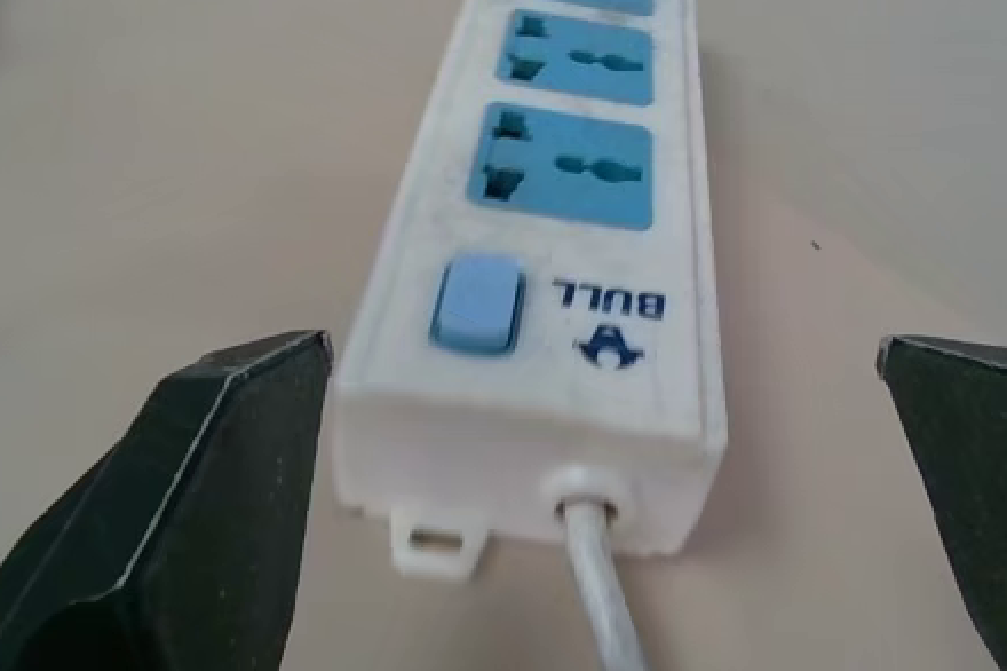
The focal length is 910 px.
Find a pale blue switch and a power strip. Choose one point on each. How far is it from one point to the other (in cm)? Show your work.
Pale blue switch: at (477, 308), depth ≈ 13.5 cm
Power strip: at (529, 374), depth ≈ 13.2 cm
Difference across the image ≈ 1.2 cm
Depth difference = 13.5 − 13.2 = 0.3 cm
Total distance = √(difference across the image² + depth difference²) = √(1.2² + 0.3²) = 1.2 cm
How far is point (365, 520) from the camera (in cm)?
15.4
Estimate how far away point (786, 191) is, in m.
0.23
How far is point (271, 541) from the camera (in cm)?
7.9
